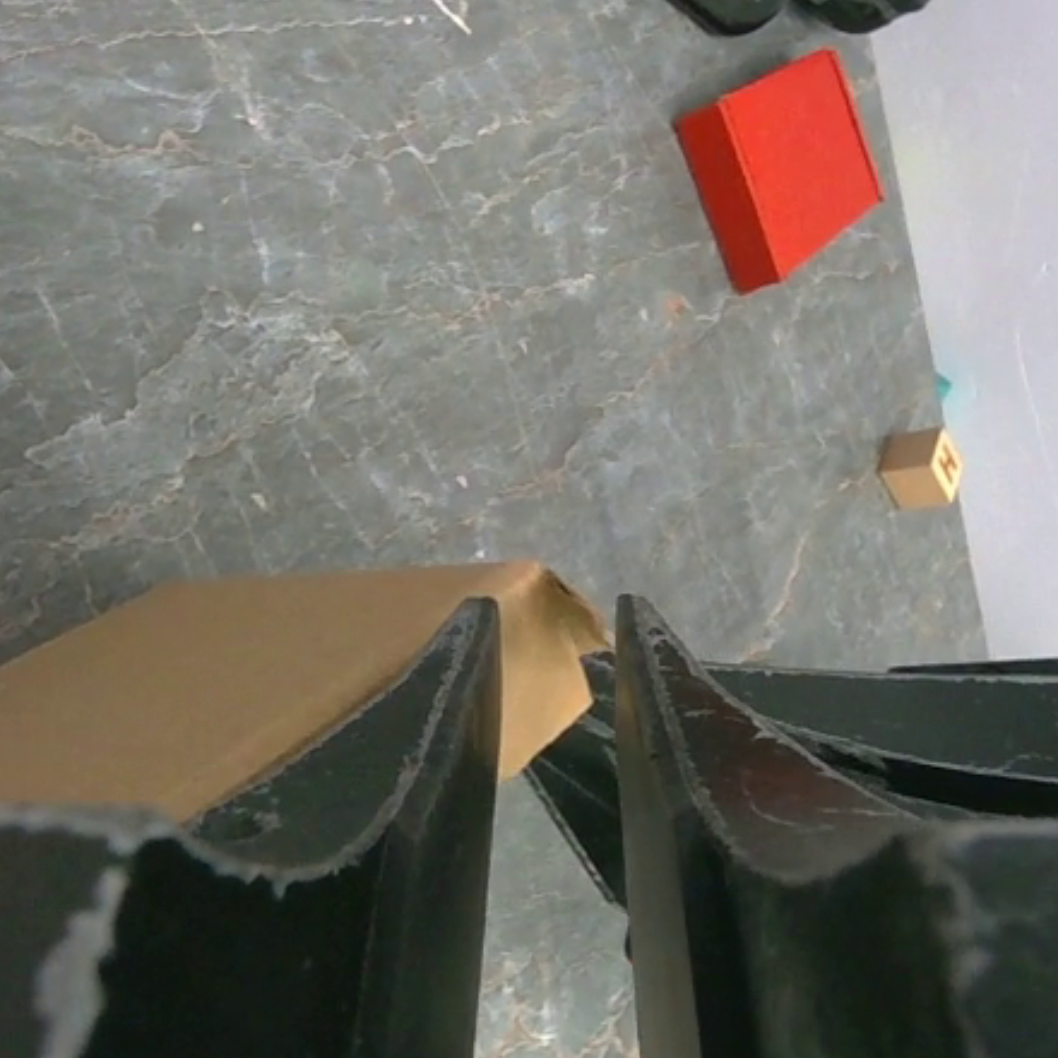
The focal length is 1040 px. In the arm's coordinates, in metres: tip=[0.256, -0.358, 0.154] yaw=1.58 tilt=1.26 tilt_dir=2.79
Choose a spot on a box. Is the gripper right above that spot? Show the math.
Box: at (773, 143)
Spot straight below the gripper: (361, 643)
Gap right in the image: about 0.255 m
Gap up in the image: about 0.236 m
Image right, in the arm's axes = (cos(yaw), sin(yaw)) = (cos(1.58), sin(1.58)) = (-0.009, 1.000)
Image up, in the arm's axes = (-sin(yaw), cos(yaw)) = (-1.000, -0.009)
Move = gap right * image right + gap up * image up = 0.255 * (-0.009, 1.000) + 0.236 * (-1.000, -0.009) = (-0.238, 0.253) m
Goal = tip + move = (0.256, -0.358) + (-0.238, 0.253) = (0.018, -0.105) m
Distance to move = sqrt((-0.238)^2 + 0.253^2) = 0.347 m
Lined up (within 0.02 m)? 0.347 >= 0.02, so no
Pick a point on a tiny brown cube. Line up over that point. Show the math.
Tiny brown cube: at (922, 458)
Spot straight below the gripper: (361, 643)
Gap right in the image: about 0.402 m
Gap up in the image: about 0.121 m
Image right, in the arm's axes = (cos(yaw), sin(yaw)) = (cos(1.58), sin(1.58)) = (-0.009, 1.000)
Image up, in the arm's axes = (-sin(yaw), cos(yaw)) = (-1.000, -0.009)
Move = gap right * image right + gap up * image up = 0.402 * (-0.009, 1.000) + 0.121 * (-1.000, -0.009) = (-0.125, 0.401) m
Goal = tip + move = (0.256, -0.358) + (-0.125, 0.401) = (0.131, 0.043) m
Distance to move = sqrt((-0.125)^2 + 0.401^2) = 0.420 m
Lined up already (within 0.02 m)? 0.420 >= 0.02, so no
